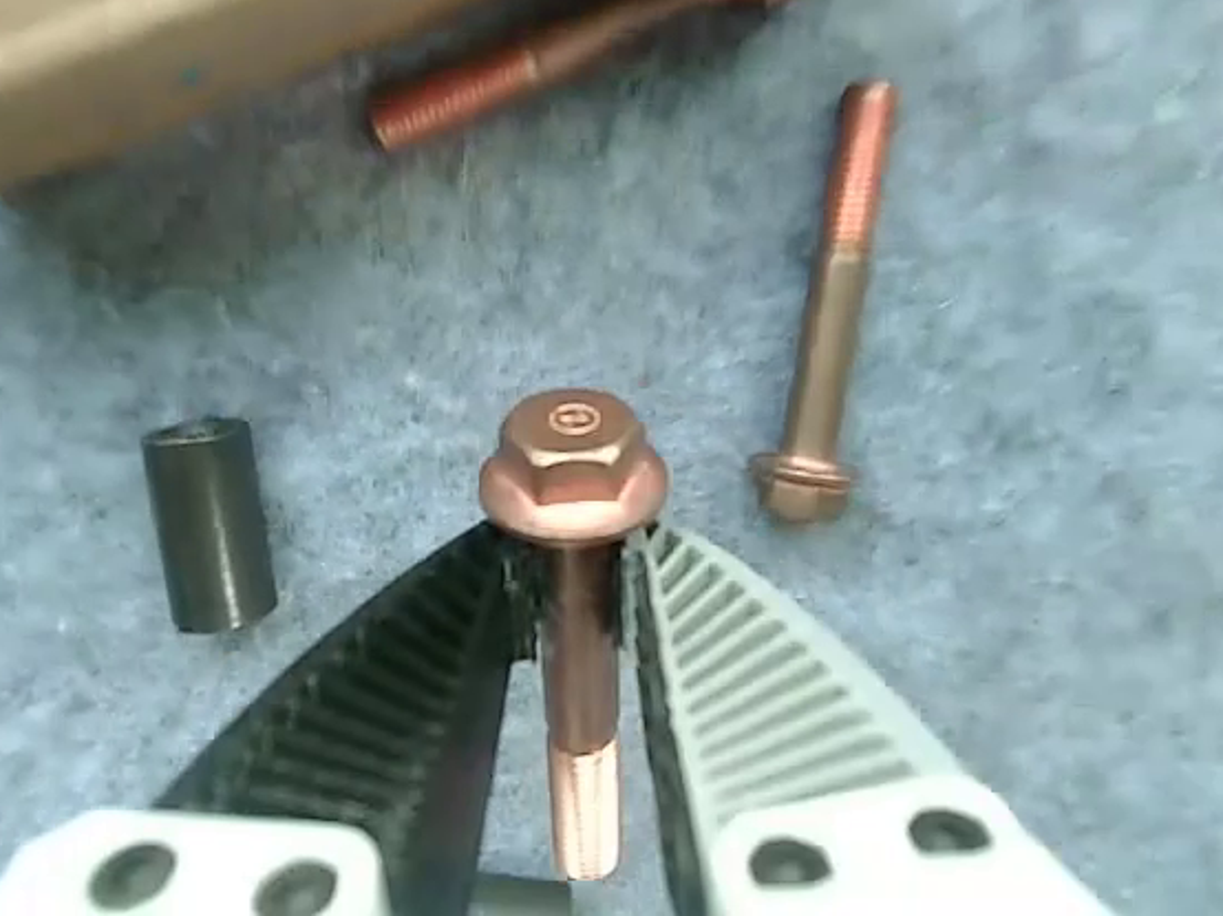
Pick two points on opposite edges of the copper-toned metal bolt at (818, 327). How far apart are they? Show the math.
Actual size ≈ 7.4 cm
Opposite edges: (795, 521), (847, 92)
Apparent size = √((847 - 795)² + (521 - 92)²) = 432 px
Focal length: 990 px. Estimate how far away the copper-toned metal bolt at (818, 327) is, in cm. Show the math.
Distance from the camera = focal length · actual size / apparent size = 990 · 7.4 / 432 = 17.0 cm
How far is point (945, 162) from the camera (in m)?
0.175
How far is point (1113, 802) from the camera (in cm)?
19.9
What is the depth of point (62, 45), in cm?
11.6
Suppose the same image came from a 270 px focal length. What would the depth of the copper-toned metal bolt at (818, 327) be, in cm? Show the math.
Distance from the camera = focal length · actual size / apparent size = 270 · 7.4 / 432 = 4.6 cm
